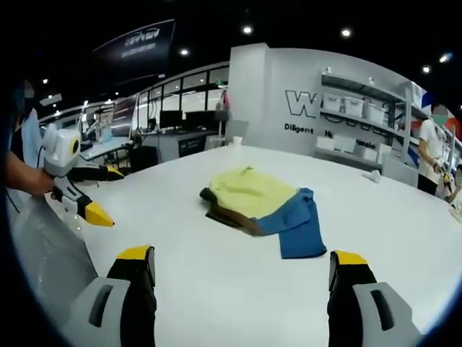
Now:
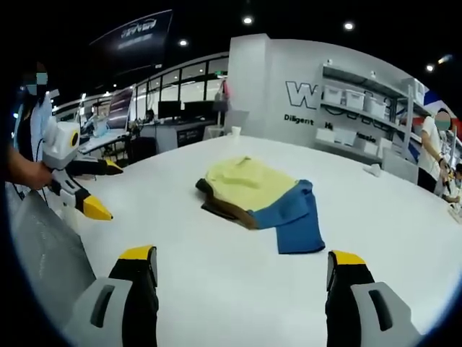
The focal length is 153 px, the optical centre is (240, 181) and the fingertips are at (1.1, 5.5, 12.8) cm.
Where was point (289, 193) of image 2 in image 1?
[291, 201]
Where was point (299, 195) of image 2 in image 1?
[301, 202]
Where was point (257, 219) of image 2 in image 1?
[260, 226]
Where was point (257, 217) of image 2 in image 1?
[260, 224]
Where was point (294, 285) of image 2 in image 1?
[296, 288]
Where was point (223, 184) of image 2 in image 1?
[227, 193]
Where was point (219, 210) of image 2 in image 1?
[223, 218]
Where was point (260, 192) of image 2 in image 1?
[262, 200]
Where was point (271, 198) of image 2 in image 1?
[274, 206]
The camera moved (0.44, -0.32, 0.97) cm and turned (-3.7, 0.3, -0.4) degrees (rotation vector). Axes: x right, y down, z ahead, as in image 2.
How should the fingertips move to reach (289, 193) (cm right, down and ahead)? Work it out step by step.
In image 1: (291, 201)
Lens distortion: small
With the camera's turn undone = (291, 201) rotated by (3.7, -0.3, 0.4) degrees = (290, 191)
Parallax in y = 191 − 193 = -2 px, too small to triangulate
Estimated depth ≈ 36.3 cm
Right of the camera ≈ 12.3 cm
Down from the camera ≈ 3.0 cm
Offset = (right, down, depth) − fingertips = (12.3, 3.0, 36.3) − (1.1, 5.5, 12.8) = (11.2, -2.5, 23.5) cm
If I closed now, would that point be between the fingertips? no
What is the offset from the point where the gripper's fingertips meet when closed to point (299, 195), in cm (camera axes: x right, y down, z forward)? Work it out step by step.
In image 1: (301, 202)
Lens distortion: small
With the camera's turn undone = (301, 202) rotated by (3.7, -0.3, 0.4) degrees = (300, 192)
Parallax in y = 192 − 195 = -3 px, too small to triangulate
Estimated depth ≈ 34.3 cm
Right of the camera ≈ 14.2 cm
Down from the camera ≈ 3.4 cm
Offset = (right, down, depth) − fingertips = (14.2, 3.4, 34.3) − (1.1, 5.5, 12.8) = (13.1, -2.1, 21.5) cm
If I closed now, would that point be between the fingertips? no
